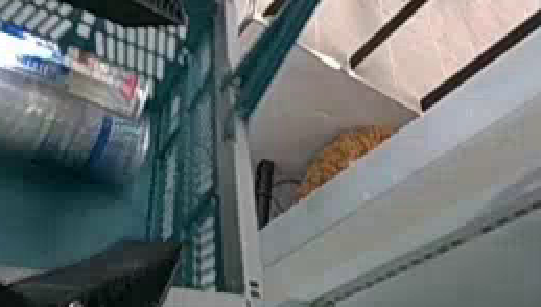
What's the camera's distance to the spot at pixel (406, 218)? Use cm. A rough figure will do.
about 31 centimeters
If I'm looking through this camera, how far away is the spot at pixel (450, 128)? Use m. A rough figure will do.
about 0.26 meters
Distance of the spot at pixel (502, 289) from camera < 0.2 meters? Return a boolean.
false
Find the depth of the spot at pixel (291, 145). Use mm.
about 1432 millimeters
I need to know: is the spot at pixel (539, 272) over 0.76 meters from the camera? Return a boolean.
false
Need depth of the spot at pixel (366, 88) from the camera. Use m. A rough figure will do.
about 1.22 meters
